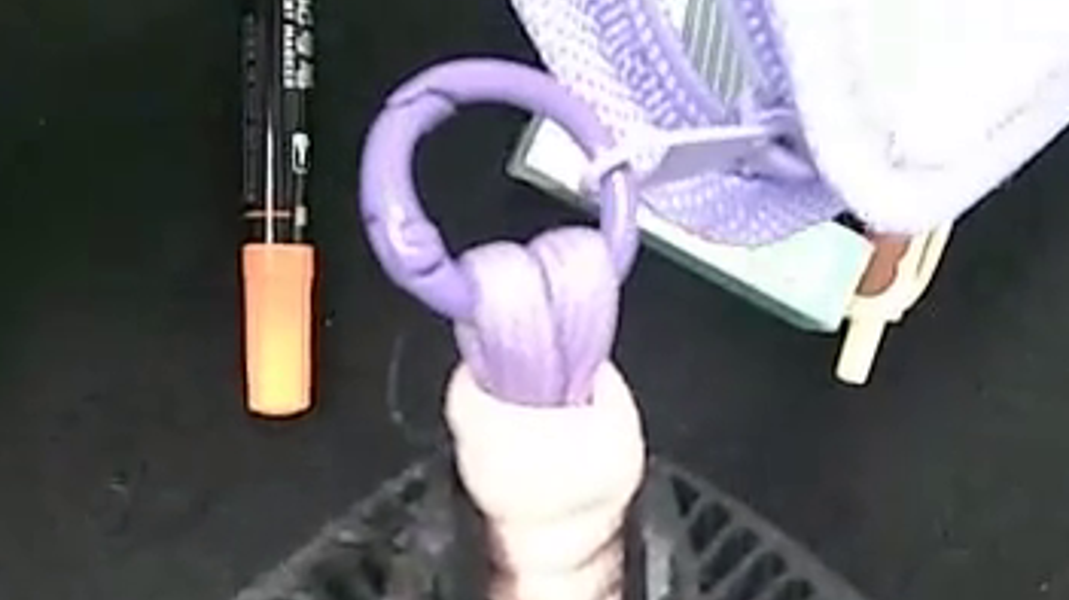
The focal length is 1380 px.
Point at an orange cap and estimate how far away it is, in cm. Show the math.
Position in the image: (278, 272)
Opposite edges: (280, 245), (280, 415)
Apparent span = 415 - 245 = 170 px
Physical span ≈ 2.6 cm
Distance from the camera = focal length · physical span / apparent span = 1380 · 2.6 / 170 = 21.1 cm
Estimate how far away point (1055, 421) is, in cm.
25.9
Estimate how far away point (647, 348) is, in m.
0.235
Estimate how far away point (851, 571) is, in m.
0.246
